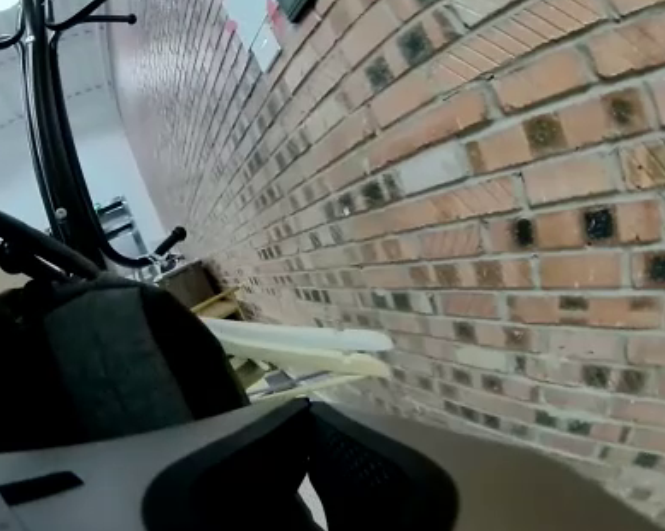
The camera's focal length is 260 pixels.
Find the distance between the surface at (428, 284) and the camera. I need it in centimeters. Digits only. 45.4
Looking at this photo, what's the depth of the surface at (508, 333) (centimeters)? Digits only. 36.3
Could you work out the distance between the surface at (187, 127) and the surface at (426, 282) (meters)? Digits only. 1.274
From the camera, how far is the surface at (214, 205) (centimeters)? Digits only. 121.8
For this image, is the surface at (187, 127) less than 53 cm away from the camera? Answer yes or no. no
